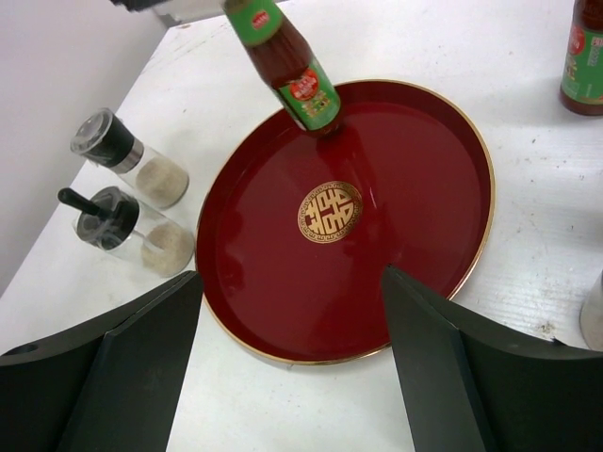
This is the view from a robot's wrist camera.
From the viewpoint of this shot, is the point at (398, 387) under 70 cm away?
yes
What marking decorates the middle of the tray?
A round gold emblem
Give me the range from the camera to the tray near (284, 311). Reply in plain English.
From the lens, the tray near (284, 311) is about 34.9 cm away.
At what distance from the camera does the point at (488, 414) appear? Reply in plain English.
The depth at the point at (488, 414) is 6.4 cm.
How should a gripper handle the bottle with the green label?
Hold it firmly around the body and set it down gently so it doesn't tip or break.
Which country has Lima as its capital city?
Lima is the capital of Peru.
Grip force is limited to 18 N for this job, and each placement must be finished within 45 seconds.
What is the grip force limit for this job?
The grip force limit is 18 N.
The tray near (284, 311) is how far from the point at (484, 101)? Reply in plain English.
The segment joining the point at (484, 101) and the tray near (284, 311) has a length of 27.9 cm.
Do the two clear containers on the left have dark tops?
Yes, they do
